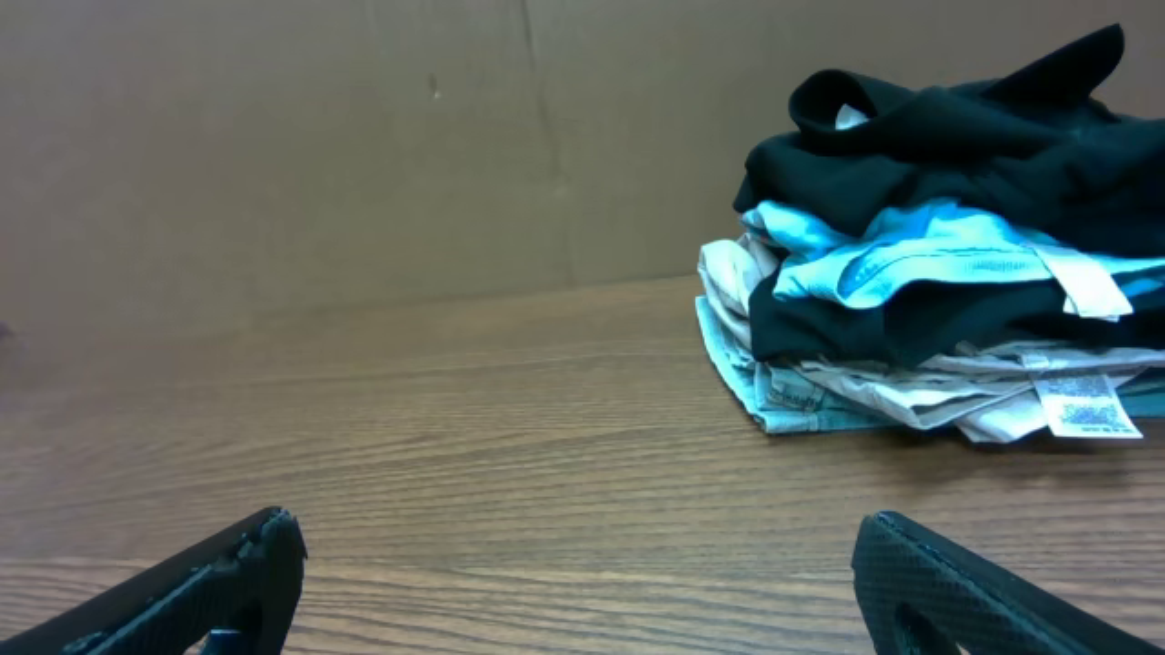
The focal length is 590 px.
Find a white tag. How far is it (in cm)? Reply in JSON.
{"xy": [1078, 397], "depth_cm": 30.0}
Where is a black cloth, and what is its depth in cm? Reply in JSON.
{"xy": [1009, 144], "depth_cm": 30.1}
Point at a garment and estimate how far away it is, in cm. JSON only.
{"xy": [940, 242], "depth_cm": 30.2}
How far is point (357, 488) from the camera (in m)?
0.405
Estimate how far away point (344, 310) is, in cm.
70.3
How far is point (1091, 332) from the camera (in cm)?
29.6
